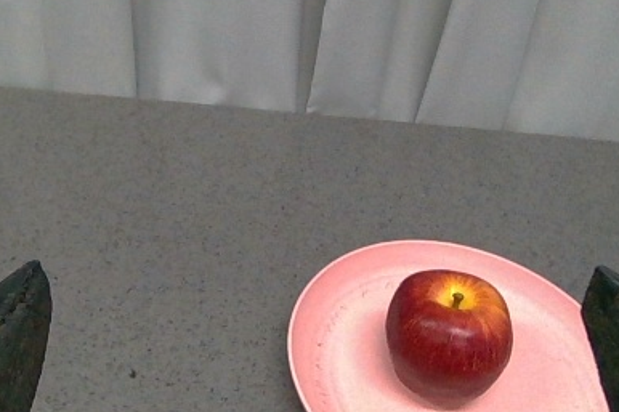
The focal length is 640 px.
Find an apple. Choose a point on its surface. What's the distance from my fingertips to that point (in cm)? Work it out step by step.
Where the fingertips would meet: pixel (317, 285), depth ≈ 10.2 cm
Apple: pixel (448, 319), depth ≈ 38.3 cm
Forward = object depth − fingertip depth = 38.3 − 10.2 = 28.1 cm
Right of the fingertips ≈ 10.7 cm
Down from the fingertips ≈ 7.2 cm
Straight-line distance = √(forward² + right² + down²) = √(28.1² + 10.7² + 7.2²) = 30.9 cm
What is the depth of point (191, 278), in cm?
50.8
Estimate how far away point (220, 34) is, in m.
0.71
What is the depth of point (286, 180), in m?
0.63
